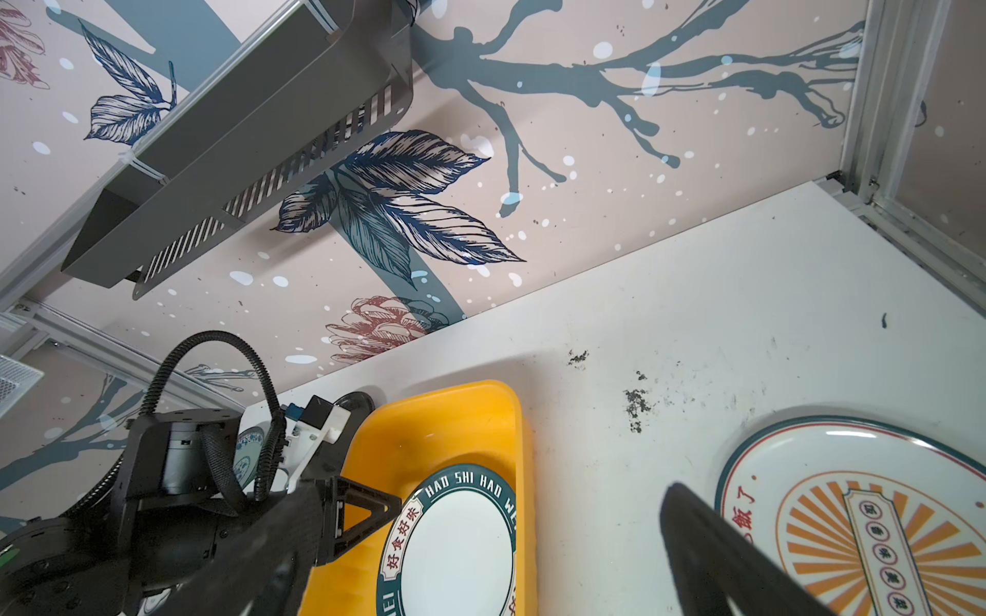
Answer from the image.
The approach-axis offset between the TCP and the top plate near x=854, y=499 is 11.1 centimeters.
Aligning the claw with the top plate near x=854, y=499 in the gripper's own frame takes 27.4 centimeters to the right and 15.2 centimeters down.
